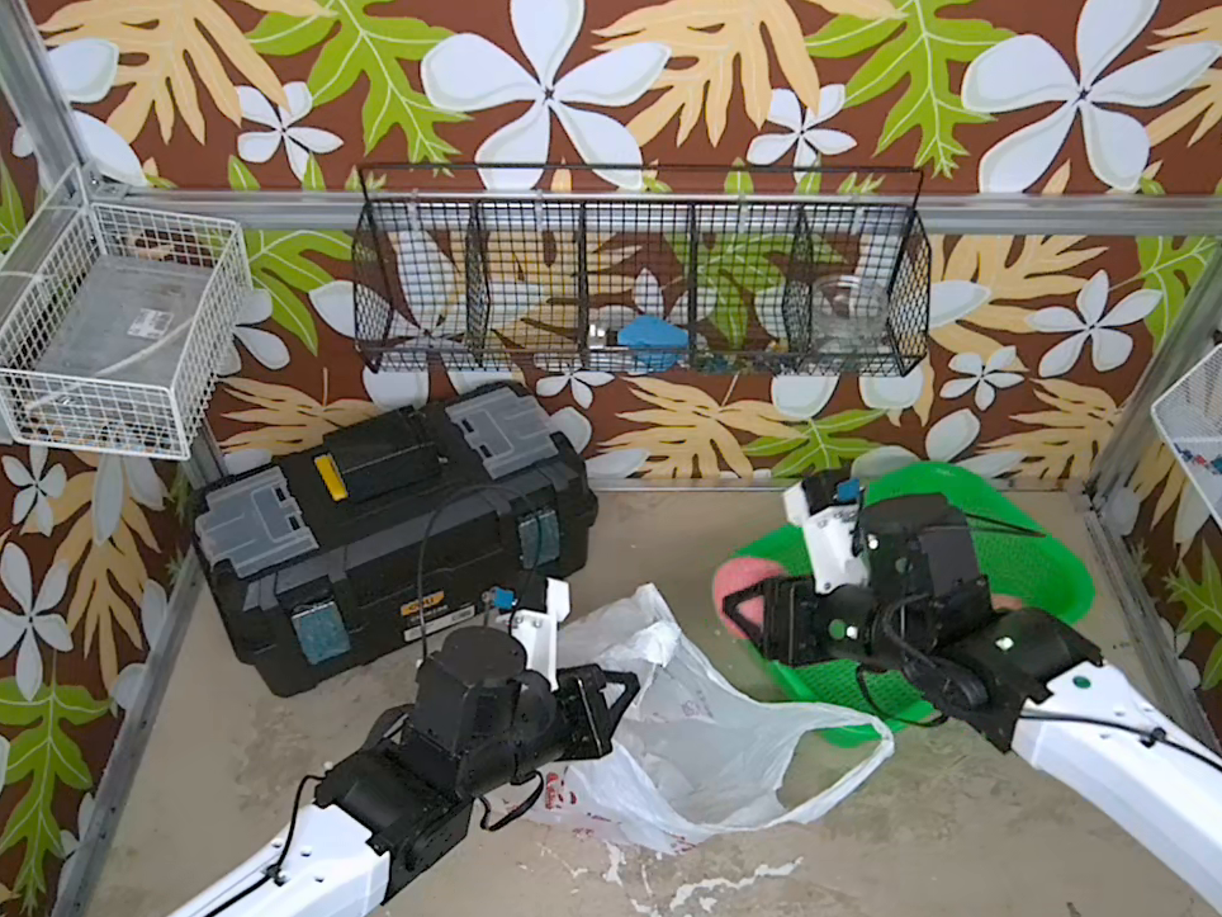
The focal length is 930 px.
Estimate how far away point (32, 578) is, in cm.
87.6
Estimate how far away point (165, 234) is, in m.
0.935
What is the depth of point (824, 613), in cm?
69.4
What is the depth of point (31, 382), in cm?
75.8
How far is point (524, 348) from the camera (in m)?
1.103
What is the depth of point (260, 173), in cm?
93.5
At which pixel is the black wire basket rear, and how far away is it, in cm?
(502, 269), 99.9 cm
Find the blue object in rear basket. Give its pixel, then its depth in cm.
(654, 341), 96.1 cm
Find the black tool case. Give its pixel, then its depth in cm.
(321, 565), 92.0 cm
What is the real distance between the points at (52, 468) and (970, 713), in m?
0.865
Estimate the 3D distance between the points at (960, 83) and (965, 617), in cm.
56.1
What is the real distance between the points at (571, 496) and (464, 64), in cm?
42.4
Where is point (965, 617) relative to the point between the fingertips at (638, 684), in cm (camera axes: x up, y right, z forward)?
6.3, 21.0, -16.8
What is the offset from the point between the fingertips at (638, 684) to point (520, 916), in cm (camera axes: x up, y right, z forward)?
-23.2, -10.9, 10.3
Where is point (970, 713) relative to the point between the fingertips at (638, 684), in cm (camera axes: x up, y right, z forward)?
0.7, 19.6, -21.4
